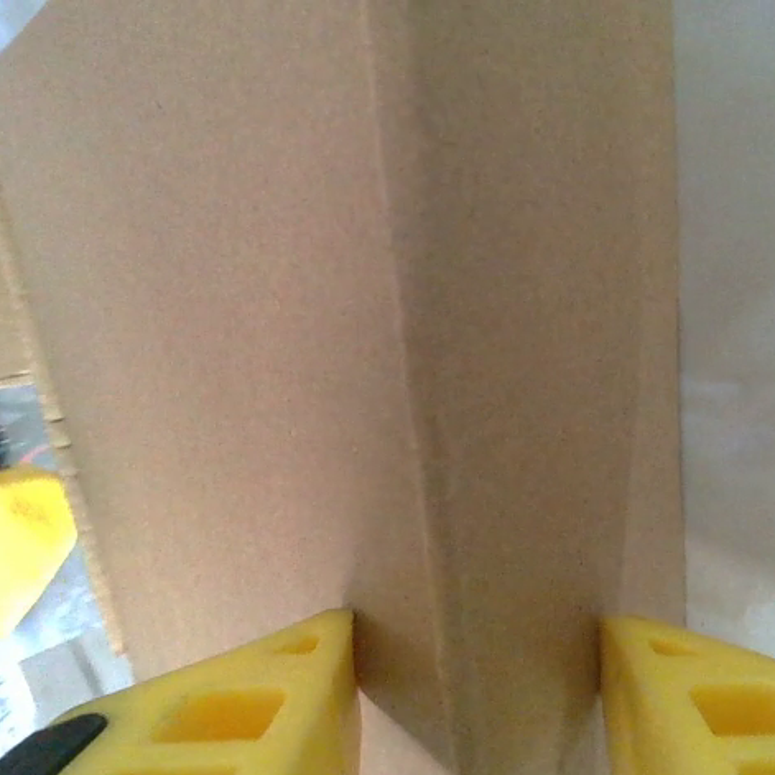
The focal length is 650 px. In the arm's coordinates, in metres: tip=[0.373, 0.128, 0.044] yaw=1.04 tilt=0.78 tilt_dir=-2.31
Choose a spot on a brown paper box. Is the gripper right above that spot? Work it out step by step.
Brown paper box: pixel (517, 329)
Spot straight below the gripper: (488, 646)
Offset right in the picture ≈ 0.007 m
Offset up in the picture ≈ 0.048 m
Picture right, in the arm's axes = (cos(yaw), sin(yaw)) = (cos(1.04), sin(1.04)) = (0.506, 0.862)
Picture up, in the arm's axes = (-sin(yaw), cos(yaw)) = (-0.862, 0.506)
Move = offset right · picture right + offset up · picture up = 0.007 · (0.506, 0.862) + 0.048 · (-0.862, 0.506) = (-0.038, 0.030) m
Target = tip + move = (0.373, 0.128) + (-0.038, 0.030) = (0.335, 0.158) m
Length of the move = √((-0.038)² + 0.030²) = 0.048 m
Lined up (within 0.02 m)? 0.048 ≥ 0.02, so no
